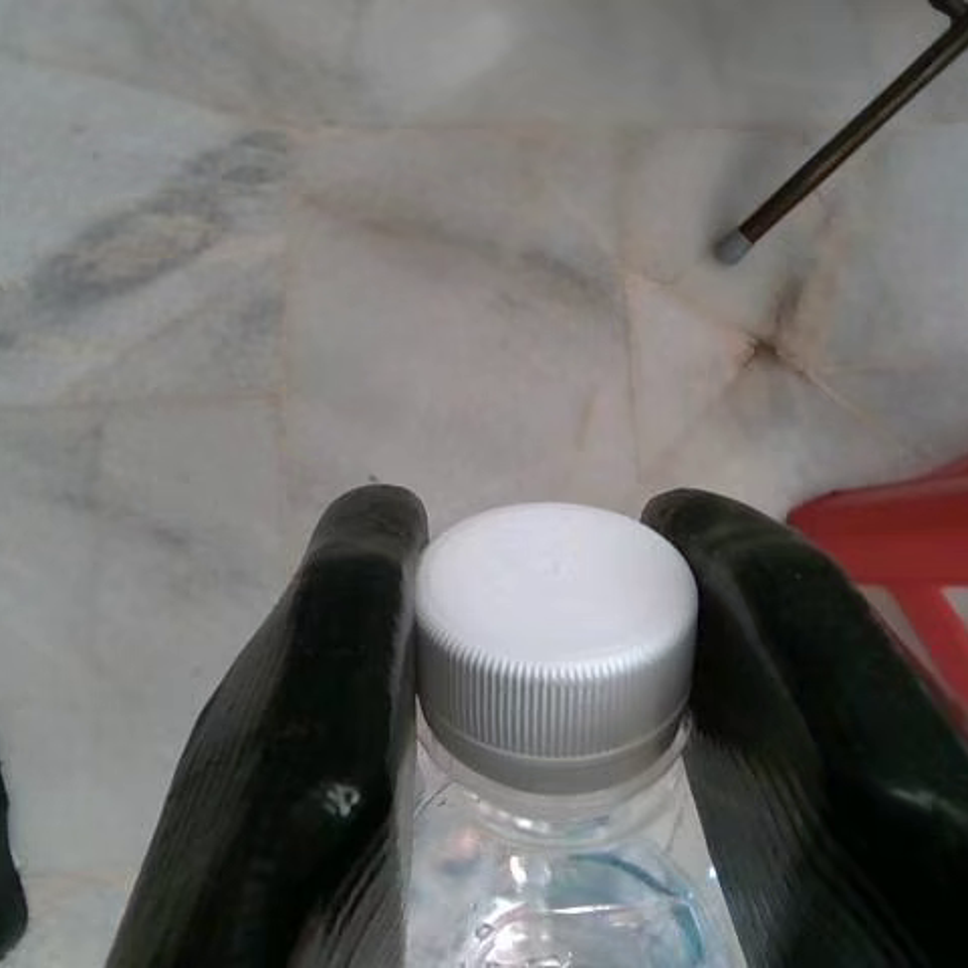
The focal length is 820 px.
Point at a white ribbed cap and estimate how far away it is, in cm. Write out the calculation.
Location: (557, 610)
Edges: (556, 505), (556, 791)
Size in pixels = 791 - 505 = 286 px
Actual size ≈ 2.9 cm
Depth = focal length · actual size / size in pixels = 820 · 2.9 / 286 = 8.3 cm
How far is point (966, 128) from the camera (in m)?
0.83
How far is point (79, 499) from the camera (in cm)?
70.1
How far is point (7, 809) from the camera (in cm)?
65.5
